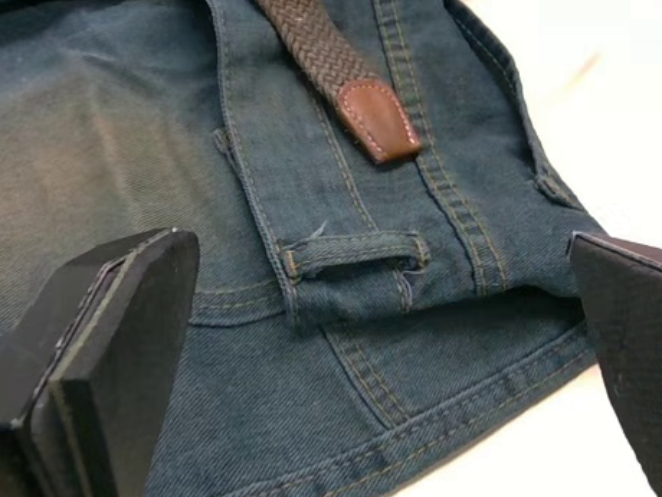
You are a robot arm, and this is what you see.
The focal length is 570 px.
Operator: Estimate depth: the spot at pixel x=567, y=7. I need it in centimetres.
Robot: 34.9
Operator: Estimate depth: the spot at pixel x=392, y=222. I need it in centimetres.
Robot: 21.1
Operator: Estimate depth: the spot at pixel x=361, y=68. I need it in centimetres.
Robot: 24.7
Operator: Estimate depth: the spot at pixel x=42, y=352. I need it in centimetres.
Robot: 6.3
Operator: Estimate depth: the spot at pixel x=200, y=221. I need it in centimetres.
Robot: 21.0
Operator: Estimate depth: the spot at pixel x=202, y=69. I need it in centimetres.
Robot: 24.9
